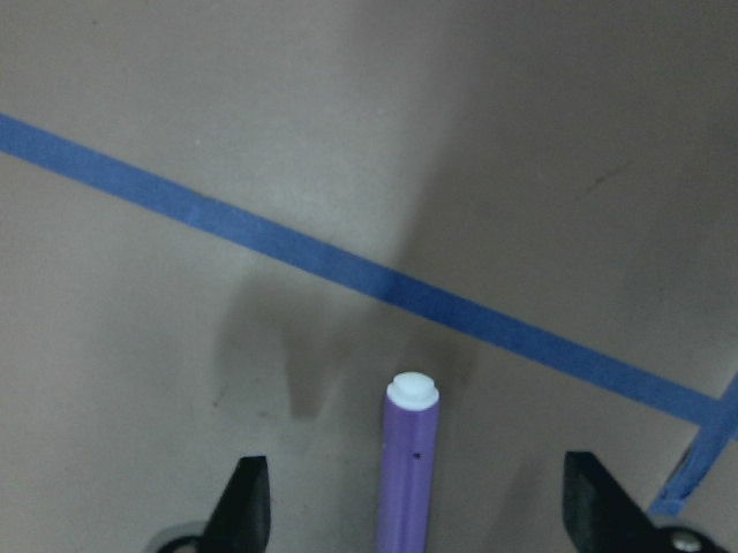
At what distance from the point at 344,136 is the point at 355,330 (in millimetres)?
56

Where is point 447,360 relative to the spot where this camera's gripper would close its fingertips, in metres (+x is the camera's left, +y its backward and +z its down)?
(-0.010, -0.001, -0.033)

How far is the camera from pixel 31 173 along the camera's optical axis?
0.485ft

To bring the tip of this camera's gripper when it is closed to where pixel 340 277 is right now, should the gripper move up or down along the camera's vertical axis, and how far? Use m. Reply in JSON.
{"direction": "up", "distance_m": 0.058}

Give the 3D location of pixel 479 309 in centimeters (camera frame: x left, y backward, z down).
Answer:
(-3.1, -15.6, 0.9)

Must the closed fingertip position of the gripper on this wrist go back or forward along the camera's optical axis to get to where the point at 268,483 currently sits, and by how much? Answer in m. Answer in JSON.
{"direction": "back", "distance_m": 0.025}

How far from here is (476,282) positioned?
154 millimetres

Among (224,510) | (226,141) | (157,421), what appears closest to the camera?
(224,510)

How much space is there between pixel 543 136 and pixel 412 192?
0.038 m

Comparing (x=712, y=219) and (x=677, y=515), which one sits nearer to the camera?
(x=712, y=219)

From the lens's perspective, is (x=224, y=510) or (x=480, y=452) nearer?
(x=224, y=510)

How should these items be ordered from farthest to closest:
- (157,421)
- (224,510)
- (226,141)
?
1. (157,421)
2. (226,141)
3. (224,510)

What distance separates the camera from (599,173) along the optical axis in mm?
144

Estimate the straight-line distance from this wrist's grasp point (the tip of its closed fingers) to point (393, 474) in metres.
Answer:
0.006

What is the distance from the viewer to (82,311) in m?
0.159

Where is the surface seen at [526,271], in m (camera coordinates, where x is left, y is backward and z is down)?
(-0.044, -0.153, -0.002)

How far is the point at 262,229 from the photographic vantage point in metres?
0.151

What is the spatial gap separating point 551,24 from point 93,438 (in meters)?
0.181

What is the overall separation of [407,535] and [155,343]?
0.098 meters

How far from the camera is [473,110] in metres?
0.141

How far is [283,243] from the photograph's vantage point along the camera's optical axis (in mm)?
152

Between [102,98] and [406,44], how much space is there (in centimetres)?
8.2

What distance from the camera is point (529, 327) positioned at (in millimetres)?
158

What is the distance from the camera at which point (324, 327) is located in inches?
6.27

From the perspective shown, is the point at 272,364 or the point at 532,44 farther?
the point at 272,364

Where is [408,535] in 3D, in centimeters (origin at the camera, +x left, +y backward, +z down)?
(-1.1, -16.7, 8.0)

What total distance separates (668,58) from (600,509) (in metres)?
0.111
